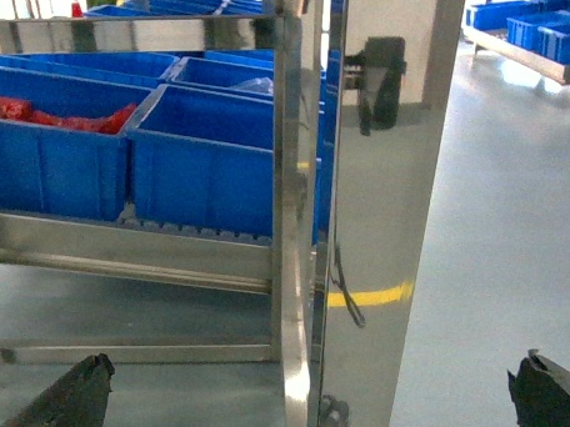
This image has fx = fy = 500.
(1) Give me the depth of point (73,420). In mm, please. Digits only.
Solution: 83
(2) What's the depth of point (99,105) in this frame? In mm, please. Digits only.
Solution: 1138
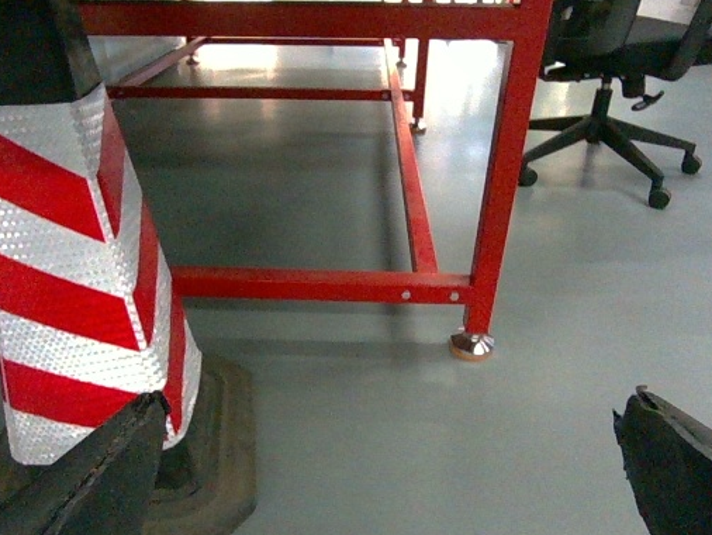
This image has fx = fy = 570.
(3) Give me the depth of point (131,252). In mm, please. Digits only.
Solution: 613
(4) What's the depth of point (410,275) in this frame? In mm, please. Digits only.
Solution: 976
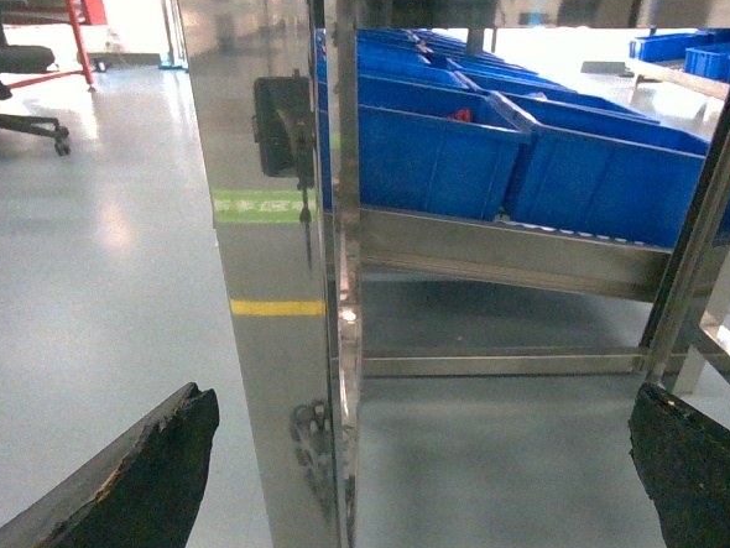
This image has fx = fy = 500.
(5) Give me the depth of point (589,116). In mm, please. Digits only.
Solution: 1128
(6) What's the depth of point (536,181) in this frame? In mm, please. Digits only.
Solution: 861
